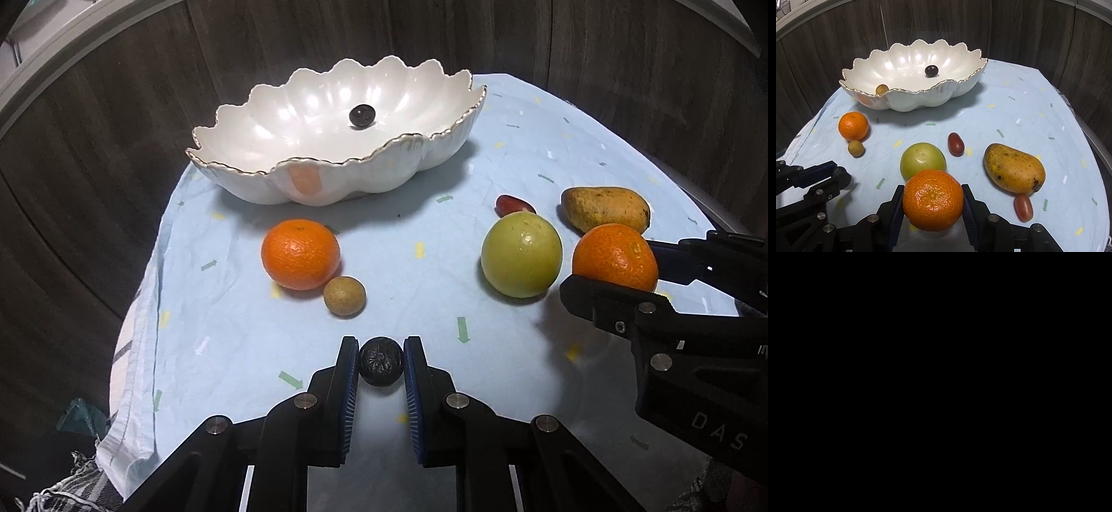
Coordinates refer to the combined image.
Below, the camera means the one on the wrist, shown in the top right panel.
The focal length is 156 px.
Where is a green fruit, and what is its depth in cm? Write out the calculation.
Position in the image: (922, 160)
Endpoints: (899, 165), (943, 154)
Size in the image = √((943 - 899)² + (165 - 154)²) = 45 px
Physical size ≈ 4.4 cm
Distance from the camera = focal length × physical size / size in the image = 156 × 4.4 / 45 = 15.3 cm
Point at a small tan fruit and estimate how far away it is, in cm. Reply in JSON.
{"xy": [881, 89], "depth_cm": 26.0}
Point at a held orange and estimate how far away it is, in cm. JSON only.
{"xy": [933, 199], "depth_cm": 9.2}
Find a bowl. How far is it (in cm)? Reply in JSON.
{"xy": [904, 100], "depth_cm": 18.9}
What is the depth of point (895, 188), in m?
0.164
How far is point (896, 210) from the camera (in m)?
0.088
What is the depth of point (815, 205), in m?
0.091
